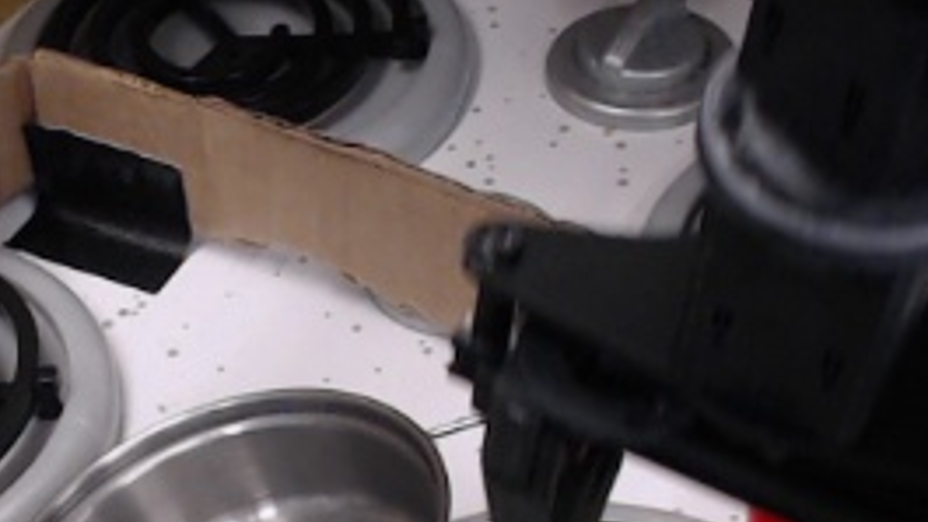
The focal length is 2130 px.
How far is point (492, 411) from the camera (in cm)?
32.4
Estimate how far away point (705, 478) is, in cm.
32.6
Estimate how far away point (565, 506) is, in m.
0.351
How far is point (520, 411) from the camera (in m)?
0.321
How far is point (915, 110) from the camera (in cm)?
24.7
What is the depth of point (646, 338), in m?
0.307
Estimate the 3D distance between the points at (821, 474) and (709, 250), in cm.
5.0
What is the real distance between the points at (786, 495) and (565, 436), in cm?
3.4
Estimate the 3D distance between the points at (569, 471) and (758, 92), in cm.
8.8
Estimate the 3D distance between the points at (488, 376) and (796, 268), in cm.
6.0
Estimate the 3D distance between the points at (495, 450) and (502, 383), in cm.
1.4
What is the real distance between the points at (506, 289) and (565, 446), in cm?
2.9
